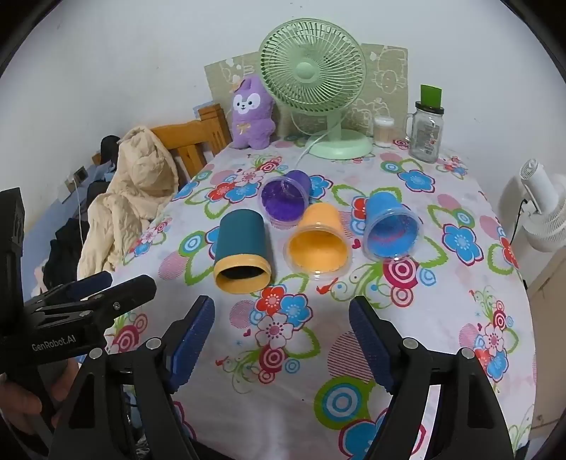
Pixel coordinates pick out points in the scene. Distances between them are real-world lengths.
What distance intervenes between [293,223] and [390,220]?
0.485 feet

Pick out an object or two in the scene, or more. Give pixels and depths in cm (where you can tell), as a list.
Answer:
- purple plush toy (251,113): 50.8 cm
- orange cup (320,240): 27.3 cm
- blue cup (389,226): 28.9 cm
- purple cup (287,196): 37.6 cm
- small cup (384,131): 45.6 cm
- white fan (541,212)

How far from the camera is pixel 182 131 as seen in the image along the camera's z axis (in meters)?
0.656

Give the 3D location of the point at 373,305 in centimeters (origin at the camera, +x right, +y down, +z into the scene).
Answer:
(10.4, 7.1, 22.2)

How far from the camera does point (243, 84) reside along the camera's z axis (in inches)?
19.48

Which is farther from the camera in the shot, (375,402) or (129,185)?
(129,185)

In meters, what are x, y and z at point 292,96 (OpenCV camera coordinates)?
(0.023, -0.290, 0.363)

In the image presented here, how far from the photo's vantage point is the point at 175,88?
56.4 cm

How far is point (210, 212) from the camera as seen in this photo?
398mm

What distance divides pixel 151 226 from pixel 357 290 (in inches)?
16.22

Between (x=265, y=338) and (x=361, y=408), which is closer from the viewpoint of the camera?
(x=361, y=408)

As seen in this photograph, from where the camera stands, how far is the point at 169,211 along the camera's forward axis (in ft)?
1.429

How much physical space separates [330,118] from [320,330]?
1.522ft

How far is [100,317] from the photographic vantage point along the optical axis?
0.081 meters

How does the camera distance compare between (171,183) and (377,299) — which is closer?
(377,299)

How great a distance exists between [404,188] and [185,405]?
47.4 centimetres

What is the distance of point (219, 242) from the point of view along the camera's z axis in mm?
261

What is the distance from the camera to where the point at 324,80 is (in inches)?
12.19
